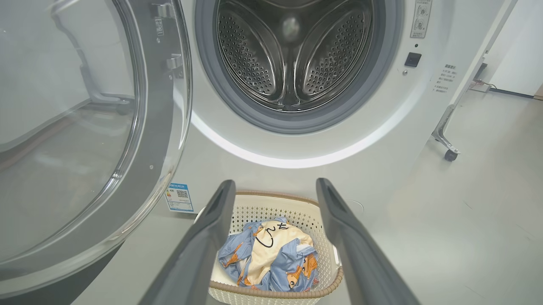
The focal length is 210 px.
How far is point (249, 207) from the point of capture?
522mm

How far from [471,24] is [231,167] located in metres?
0.49

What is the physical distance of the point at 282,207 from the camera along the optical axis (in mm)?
517

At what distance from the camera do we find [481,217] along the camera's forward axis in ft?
2.28

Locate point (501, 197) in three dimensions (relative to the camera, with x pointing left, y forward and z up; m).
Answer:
(-0.916, 0.790, -0.199)

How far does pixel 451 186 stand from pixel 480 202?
10.5 centimetres

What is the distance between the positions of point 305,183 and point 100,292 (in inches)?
19.31

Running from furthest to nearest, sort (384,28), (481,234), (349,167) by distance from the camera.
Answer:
(481,234) → (349,167) → (384,28)

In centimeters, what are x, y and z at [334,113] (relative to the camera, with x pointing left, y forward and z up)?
(-12.4, 40.8, 6.6)

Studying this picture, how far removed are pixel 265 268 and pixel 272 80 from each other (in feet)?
1.26

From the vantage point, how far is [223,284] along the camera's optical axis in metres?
0.34

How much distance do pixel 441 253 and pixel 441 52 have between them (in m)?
0.54

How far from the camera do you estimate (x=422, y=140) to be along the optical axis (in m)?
0.41

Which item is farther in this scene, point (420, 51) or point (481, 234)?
point (481, 234)

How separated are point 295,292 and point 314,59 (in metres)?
0.40

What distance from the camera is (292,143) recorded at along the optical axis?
1.491 ft

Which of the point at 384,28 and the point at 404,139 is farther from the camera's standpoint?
the point at 404,139

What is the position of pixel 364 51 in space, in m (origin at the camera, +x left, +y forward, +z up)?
(-0.156, 0.349, 0.162)

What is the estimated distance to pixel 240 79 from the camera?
40.3cm

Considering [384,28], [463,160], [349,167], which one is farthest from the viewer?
[463,160]

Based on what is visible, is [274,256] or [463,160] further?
[463,160]

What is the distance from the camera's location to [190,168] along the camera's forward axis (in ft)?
1.58

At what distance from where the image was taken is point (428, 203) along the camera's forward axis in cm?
73.0
